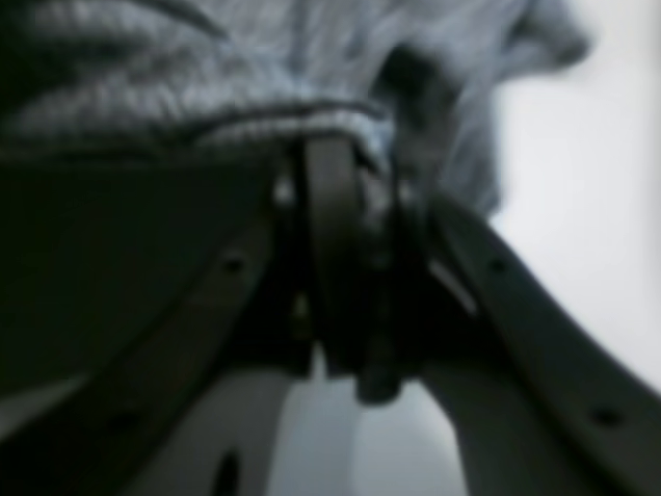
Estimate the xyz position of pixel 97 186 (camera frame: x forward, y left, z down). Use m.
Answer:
(0.162, 0.064, -0.017)

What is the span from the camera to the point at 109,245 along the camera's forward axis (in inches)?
6.27

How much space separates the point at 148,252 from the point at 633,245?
166 millimetres

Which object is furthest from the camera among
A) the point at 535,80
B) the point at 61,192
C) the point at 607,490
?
the point at 535,80

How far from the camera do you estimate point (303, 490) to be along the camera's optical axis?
0.161 m

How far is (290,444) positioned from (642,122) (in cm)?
18.3

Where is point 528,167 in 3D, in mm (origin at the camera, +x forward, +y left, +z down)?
(204, -73, -29)

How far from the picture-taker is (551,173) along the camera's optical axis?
8.08 inches

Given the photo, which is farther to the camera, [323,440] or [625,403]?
[323,440]

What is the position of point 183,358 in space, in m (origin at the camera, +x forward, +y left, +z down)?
(0.067, 0.016, 0.012)

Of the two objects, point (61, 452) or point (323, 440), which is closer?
point (61, 452)

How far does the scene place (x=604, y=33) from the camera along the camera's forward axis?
0.765 feet

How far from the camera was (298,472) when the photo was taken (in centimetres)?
16.2

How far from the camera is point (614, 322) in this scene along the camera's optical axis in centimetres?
19.1

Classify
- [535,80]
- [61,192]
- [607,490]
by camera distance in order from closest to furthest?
[607,490]
[61,192]
[535,80]

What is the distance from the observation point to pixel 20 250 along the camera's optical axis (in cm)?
15.6

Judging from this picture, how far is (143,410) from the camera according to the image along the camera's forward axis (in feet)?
0.194

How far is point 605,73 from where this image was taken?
0.743 feet

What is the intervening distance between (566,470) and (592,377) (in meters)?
0.010

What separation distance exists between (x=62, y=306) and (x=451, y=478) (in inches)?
4.65

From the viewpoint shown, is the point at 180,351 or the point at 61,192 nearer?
the point at 180,351

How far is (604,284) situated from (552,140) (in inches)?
2.24

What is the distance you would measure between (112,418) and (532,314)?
5.0cm
